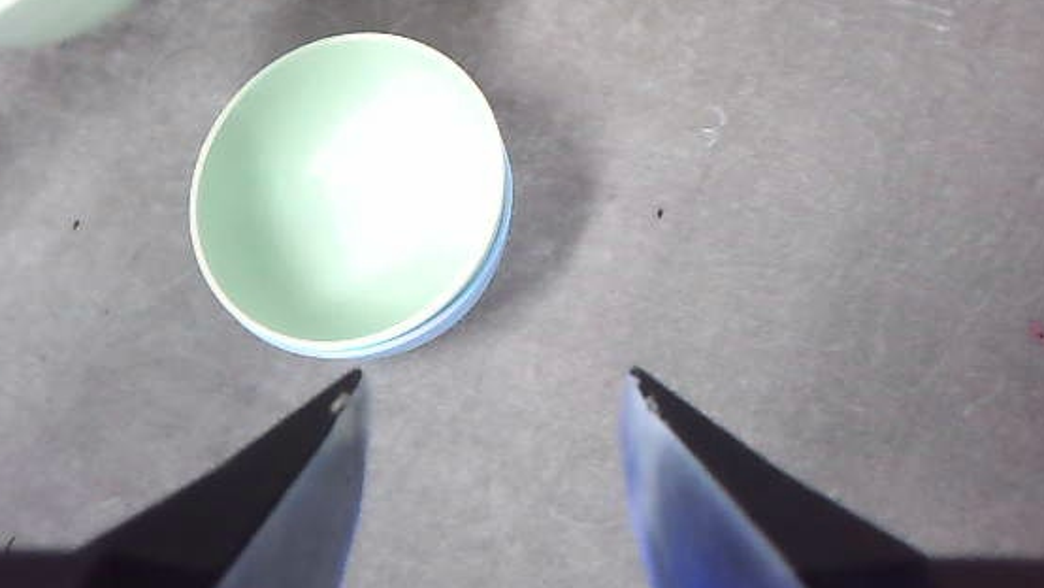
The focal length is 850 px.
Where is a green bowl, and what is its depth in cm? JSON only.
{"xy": [351, 178], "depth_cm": 40.3}
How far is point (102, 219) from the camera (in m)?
0.443
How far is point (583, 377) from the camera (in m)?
0.367
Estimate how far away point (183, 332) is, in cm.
40.8
